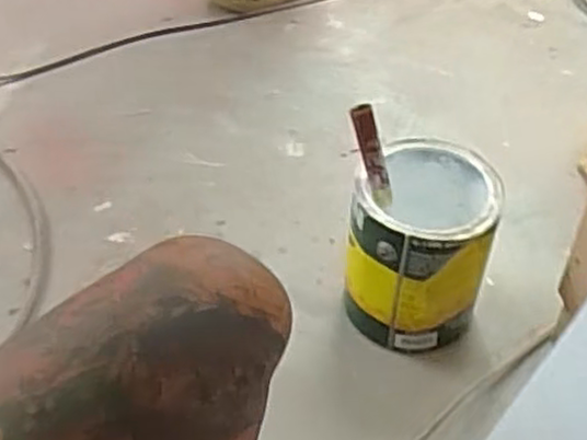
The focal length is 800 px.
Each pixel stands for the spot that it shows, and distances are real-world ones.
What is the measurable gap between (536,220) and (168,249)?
31.96 inches

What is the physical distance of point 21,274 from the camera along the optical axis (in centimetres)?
110.3

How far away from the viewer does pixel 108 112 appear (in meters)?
1.38

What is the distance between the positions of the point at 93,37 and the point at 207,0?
0.867ft

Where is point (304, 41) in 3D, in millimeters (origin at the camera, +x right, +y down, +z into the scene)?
(22, -349, 1562)

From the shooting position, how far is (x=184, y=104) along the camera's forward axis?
1.38 m

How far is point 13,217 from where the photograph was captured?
1.19 metres

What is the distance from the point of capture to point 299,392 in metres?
0.95

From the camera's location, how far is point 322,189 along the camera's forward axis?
1239 mm

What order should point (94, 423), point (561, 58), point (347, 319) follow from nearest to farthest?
point (94, 423), point (347, 319), point (561, 58)

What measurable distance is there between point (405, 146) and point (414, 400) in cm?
30.2

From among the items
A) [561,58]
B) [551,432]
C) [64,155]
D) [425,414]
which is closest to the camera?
[551,432]

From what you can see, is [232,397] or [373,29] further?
[373,29]

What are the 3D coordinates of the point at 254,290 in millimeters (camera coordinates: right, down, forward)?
(-24, 44, 500)

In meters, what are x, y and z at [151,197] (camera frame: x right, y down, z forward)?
(-0.215, -0.034, 1.207)

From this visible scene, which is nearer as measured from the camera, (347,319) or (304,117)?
(347,319)

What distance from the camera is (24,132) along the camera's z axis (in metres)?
1.35

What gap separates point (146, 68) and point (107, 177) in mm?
336

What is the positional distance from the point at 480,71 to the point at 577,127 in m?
0.20

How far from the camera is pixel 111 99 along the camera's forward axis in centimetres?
141.0

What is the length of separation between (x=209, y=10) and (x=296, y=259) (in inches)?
29.02

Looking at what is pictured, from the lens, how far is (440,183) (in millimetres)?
1011
